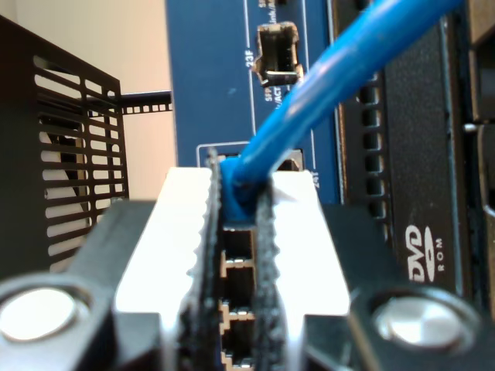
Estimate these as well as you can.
Need to know how long the small metal-rimmed port is before moving on. [inches] Number only.
0.7

Any idea how wide the small metal-rimmed port is? [inches] Number only.
0.5

How far does the blue panel lie from the point of view of this shot? [inches] Number only.
5.3

